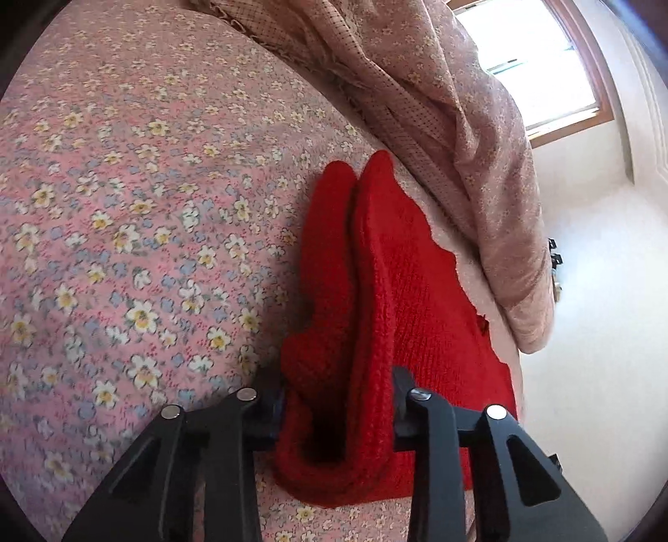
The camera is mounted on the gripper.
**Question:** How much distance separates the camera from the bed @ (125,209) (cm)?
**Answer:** 7.2 cm

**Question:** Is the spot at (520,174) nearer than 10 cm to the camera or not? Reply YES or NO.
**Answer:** NO

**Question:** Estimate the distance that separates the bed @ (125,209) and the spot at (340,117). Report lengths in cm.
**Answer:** 18.7 cm

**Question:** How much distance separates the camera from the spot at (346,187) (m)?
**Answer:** 0.145 m

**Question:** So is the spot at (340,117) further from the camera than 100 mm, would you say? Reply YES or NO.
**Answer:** YES

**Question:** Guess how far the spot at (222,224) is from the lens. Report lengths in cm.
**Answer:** 10.5 cm

